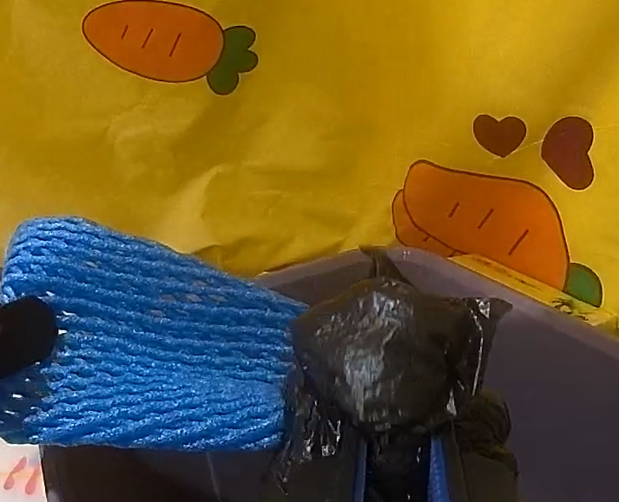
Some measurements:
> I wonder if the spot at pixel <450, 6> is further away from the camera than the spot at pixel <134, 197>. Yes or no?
No.
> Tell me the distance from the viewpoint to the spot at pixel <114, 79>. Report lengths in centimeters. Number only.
46.8
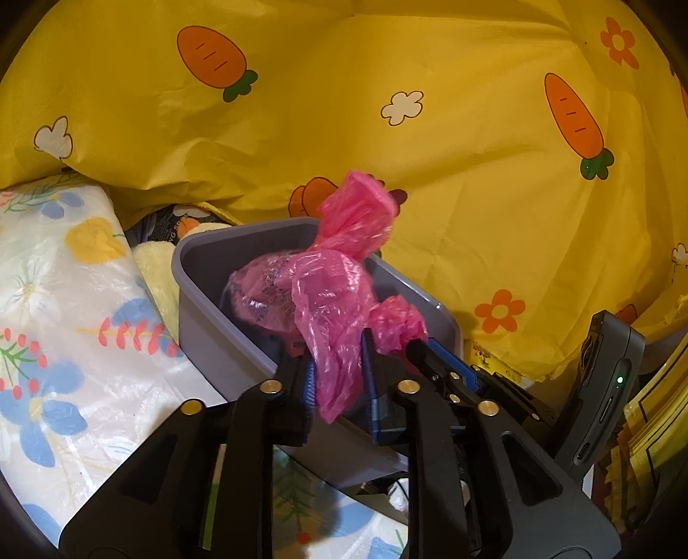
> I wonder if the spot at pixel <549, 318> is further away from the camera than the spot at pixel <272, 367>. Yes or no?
Yes.
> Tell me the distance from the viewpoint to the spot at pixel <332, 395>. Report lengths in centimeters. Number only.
9.8
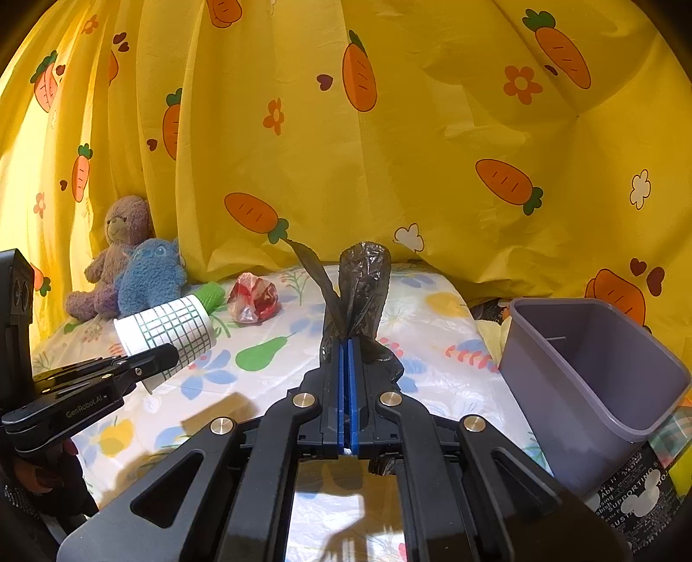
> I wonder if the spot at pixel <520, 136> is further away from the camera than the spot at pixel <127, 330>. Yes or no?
Yes.
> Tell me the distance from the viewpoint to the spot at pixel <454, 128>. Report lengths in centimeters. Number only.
43.9
